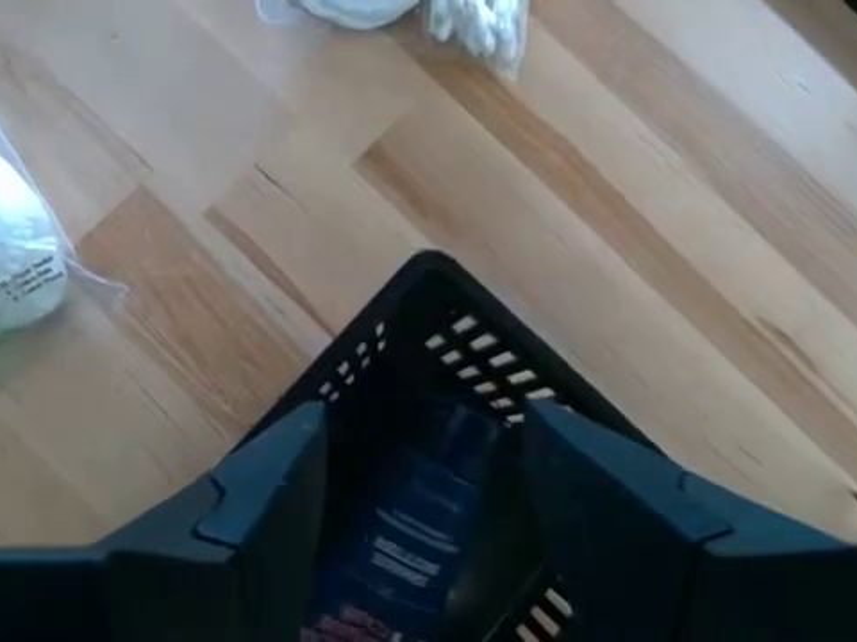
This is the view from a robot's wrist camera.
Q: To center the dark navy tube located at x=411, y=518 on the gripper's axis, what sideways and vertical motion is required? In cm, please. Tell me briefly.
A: Adjust 0.2 cm to the left and 5.2 cm down.
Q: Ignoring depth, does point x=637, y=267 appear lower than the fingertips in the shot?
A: No.
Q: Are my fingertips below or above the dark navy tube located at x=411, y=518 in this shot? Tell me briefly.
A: In the shot, the fingertips are above the dark navy tube located at x=411, y=518.
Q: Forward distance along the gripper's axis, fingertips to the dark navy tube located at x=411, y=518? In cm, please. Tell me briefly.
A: Around 3.4 cm forward.
